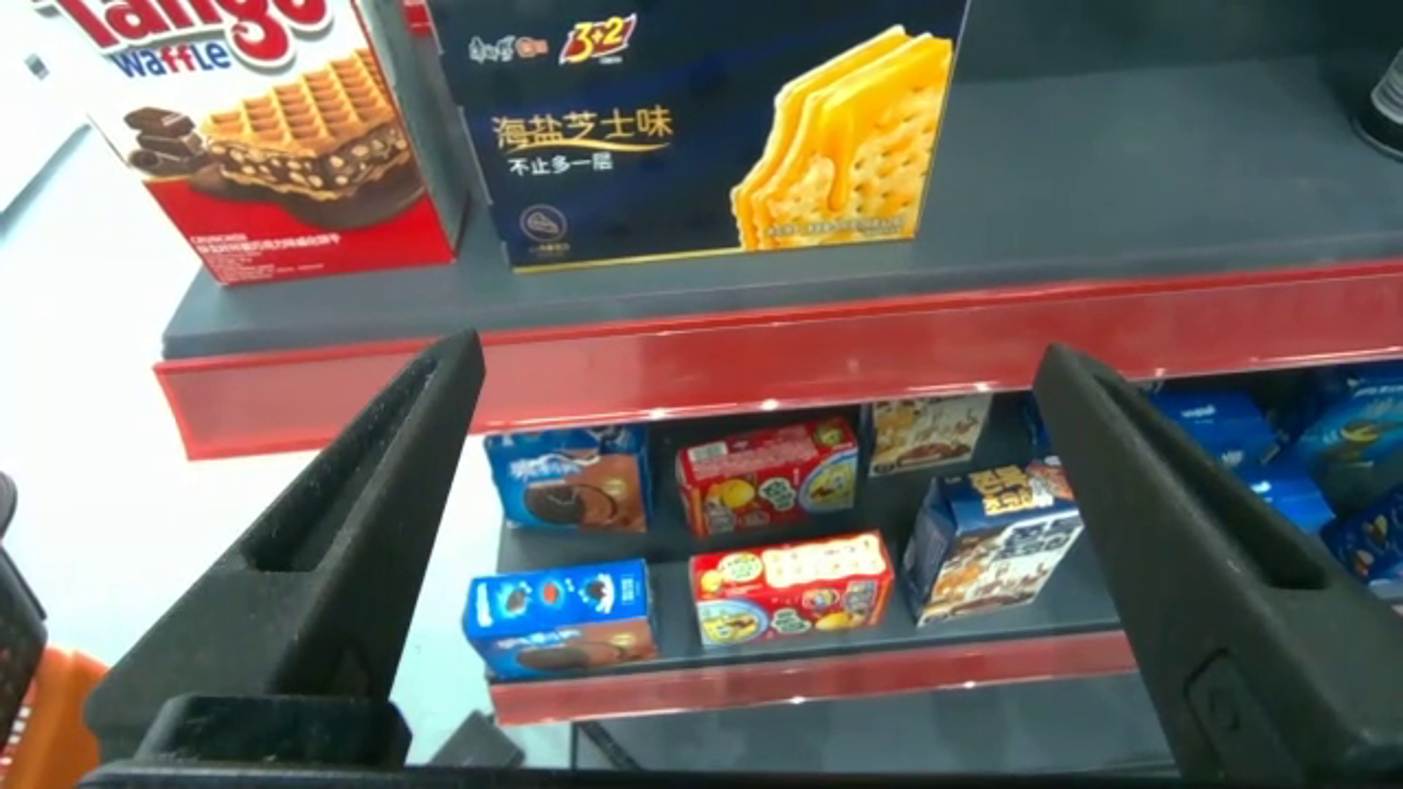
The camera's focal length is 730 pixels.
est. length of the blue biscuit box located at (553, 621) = 126 mm
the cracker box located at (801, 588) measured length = 141 mm
